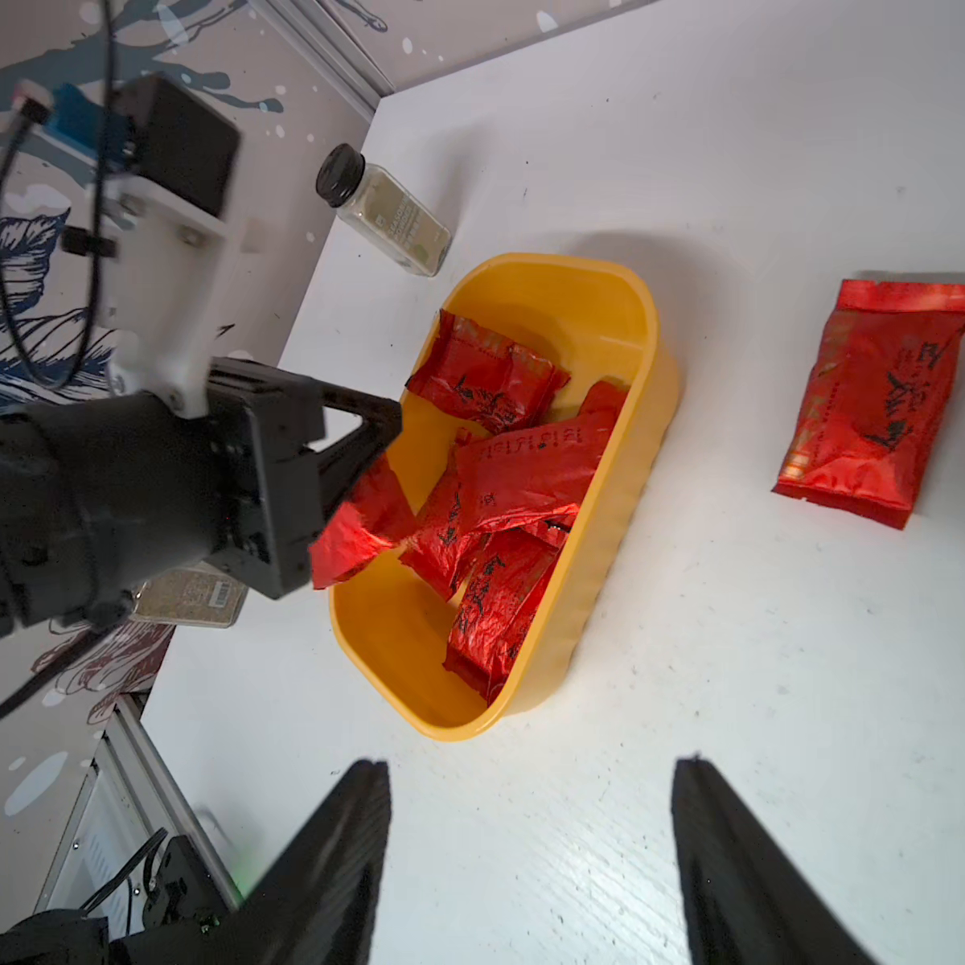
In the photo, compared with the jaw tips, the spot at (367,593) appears higher.
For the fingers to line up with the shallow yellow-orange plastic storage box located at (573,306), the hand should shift 0.028m right.
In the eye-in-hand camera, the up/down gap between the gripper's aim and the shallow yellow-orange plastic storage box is 0.027m up.
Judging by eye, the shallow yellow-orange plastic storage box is 0.332m from the camera.
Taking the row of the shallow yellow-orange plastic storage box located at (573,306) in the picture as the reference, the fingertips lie below it.
